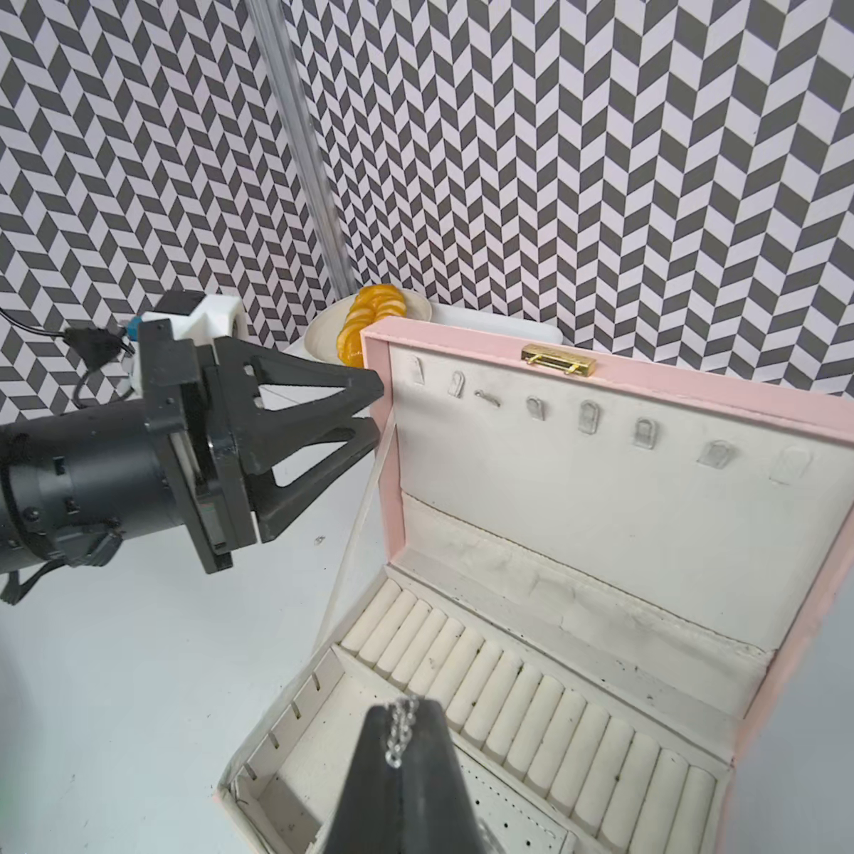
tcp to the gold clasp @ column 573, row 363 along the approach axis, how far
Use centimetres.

Around 14.1 cm

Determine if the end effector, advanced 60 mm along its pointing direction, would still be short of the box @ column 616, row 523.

Yes

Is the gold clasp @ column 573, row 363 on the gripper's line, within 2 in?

No

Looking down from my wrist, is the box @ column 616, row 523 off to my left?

No

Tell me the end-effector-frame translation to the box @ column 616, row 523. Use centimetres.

Right: 12.4 cm, down: 5.7 cm, forward: 14.0 cm

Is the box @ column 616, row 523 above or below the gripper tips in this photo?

Above

